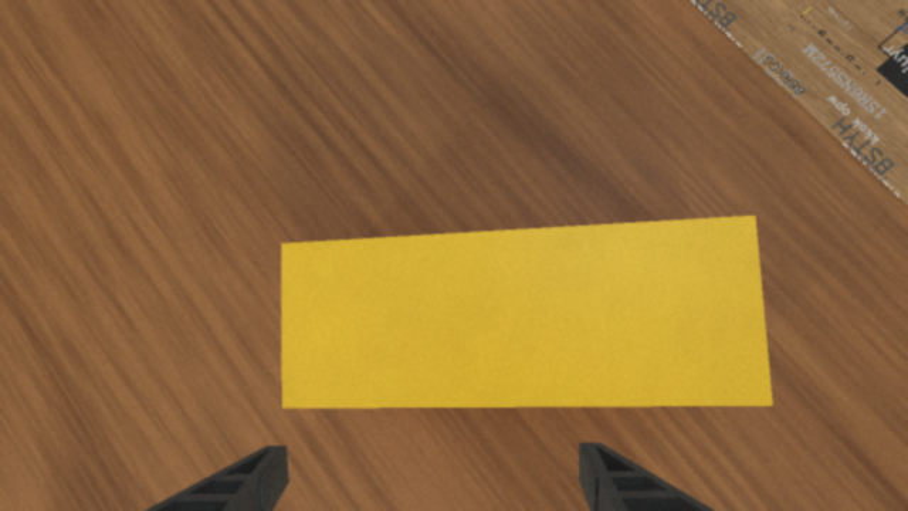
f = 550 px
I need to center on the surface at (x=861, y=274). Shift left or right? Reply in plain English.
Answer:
The surface at (x=861, y=274) lies to the gripper's right.
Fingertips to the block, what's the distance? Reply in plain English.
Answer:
From the end effector fingertips to the block it is 7.3 cm.
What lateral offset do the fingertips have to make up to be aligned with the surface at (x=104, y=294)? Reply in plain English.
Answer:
The lateral shift required before the jaws line up with the surface at (x=104, y=294) is 19.0 cm left.
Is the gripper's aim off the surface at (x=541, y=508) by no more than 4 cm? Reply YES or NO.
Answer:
NO.
